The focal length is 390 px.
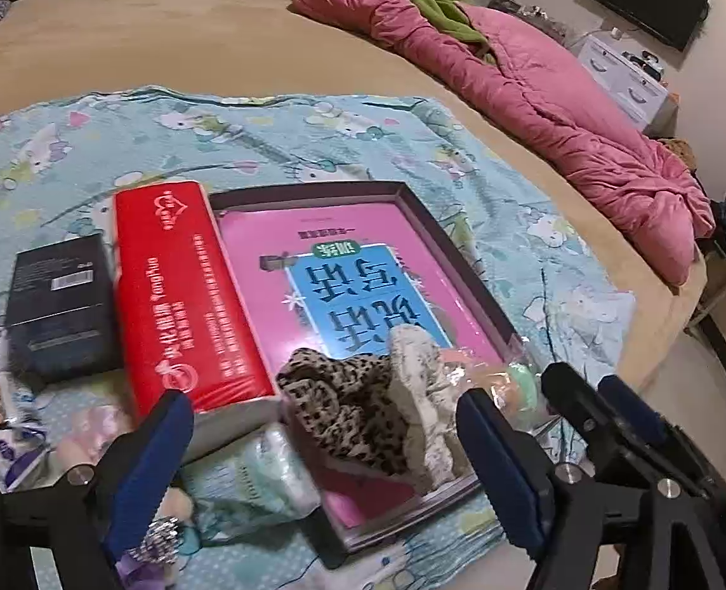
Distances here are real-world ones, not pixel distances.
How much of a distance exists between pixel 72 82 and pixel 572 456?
2.786 feet

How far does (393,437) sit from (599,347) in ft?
1.059

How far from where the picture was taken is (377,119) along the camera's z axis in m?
0.604

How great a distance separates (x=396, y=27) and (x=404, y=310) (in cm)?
86.6

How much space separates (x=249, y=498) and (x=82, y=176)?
1.266ft

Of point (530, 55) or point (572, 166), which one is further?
point (530, 55)

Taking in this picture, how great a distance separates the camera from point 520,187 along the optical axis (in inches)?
22.68

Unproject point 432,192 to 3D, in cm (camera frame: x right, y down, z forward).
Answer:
(9.1, -13.2, 48.7)

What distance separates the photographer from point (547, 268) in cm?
46.8

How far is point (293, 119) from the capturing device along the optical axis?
0.520 m

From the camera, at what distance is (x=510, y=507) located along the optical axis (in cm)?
8.1

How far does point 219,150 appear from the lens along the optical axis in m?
0.433

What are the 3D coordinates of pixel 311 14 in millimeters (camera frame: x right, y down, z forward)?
(-132, -833, 933)

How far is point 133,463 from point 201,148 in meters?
0.437

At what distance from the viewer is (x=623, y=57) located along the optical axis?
140.4cm

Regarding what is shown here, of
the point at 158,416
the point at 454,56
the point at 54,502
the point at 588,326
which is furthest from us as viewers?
the point at 454,56

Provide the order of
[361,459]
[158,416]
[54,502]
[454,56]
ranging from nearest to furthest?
[54,502] → [158,416] → [361,459] → [454,56]

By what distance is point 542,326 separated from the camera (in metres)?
0.402

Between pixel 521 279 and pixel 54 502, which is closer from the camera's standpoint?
pixel 54 502

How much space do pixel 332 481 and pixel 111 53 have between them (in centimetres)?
79.6

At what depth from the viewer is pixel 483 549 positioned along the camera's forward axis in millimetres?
258

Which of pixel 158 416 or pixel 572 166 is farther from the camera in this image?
pixel 572 166

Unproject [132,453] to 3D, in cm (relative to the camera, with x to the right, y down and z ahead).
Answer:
(-5.6, 4.0, 7.9)
